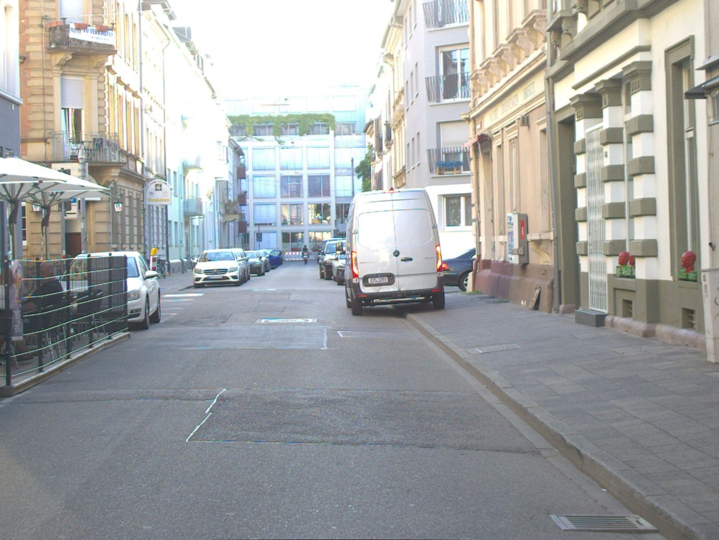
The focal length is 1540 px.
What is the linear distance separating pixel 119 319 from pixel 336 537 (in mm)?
14938

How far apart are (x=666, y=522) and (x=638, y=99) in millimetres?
13865

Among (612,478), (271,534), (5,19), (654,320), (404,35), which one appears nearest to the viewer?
(271,534)

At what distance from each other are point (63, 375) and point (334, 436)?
20.6ft

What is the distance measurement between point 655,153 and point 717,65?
9.17 feet

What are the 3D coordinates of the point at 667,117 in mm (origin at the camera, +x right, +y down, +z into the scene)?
(3943, -1939, 19803)

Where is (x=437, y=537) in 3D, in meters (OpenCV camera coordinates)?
(0.43, 1.47, 8.54)

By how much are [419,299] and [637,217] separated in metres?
10.8

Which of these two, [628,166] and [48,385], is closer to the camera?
[48,385]

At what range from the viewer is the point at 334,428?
13.5m

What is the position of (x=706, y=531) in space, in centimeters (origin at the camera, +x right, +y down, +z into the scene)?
(188, 141, 840)

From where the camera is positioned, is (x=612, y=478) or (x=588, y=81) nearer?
(x=612, y=478)

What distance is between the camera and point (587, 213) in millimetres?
27042

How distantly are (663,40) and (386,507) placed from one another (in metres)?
11.8

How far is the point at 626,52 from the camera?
849 inches

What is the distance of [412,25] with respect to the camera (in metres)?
69.0

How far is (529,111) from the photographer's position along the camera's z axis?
3279 cm

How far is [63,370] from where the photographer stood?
1835 centimetres

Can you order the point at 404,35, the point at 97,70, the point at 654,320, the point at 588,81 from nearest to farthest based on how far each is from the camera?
the point at 654,320 < the point at 588,81 < the point at 97,70 < the point at 404,35

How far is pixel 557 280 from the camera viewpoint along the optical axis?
29299mm

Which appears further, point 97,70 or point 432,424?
point 97,70

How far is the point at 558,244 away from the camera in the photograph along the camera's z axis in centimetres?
2870

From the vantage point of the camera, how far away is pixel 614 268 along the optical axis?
23025mm
